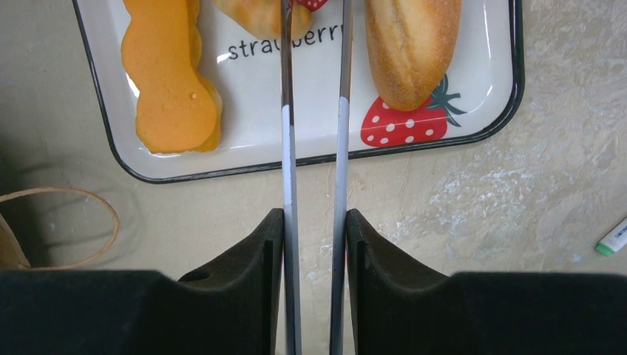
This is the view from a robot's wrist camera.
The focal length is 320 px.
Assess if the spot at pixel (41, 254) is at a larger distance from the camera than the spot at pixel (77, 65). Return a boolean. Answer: true
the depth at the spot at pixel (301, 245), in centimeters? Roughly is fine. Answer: 30
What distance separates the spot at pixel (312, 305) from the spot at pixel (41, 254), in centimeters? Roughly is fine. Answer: 30
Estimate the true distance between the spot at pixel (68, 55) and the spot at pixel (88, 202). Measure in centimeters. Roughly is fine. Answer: 14
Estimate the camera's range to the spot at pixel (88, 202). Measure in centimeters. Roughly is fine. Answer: 32
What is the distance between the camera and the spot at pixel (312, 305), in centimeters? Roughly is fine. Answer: 32
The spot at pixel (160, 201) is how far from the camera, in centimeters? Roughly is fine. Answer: 31
